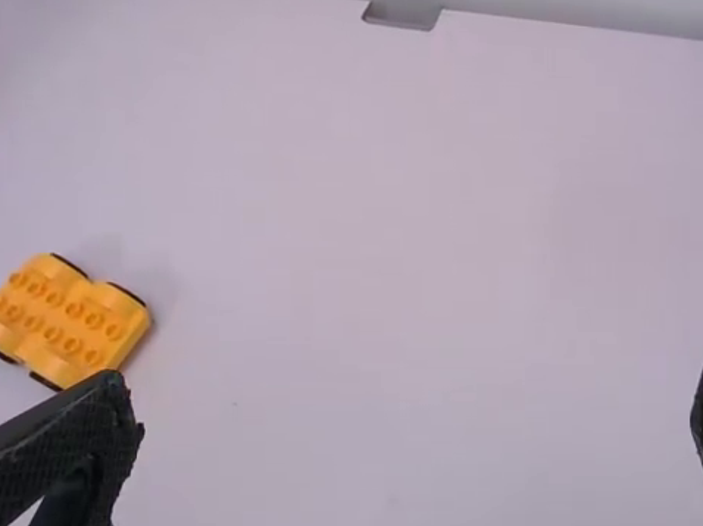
[request] How much reach is still needed along the approach axis to get level with the block seen at (65, 325), in cm?
[reply] 18cm more.
[request] Right or left: which way to slide the gripper toward the block seen at (65, 325)?
[reply] Pretty sure it's left.
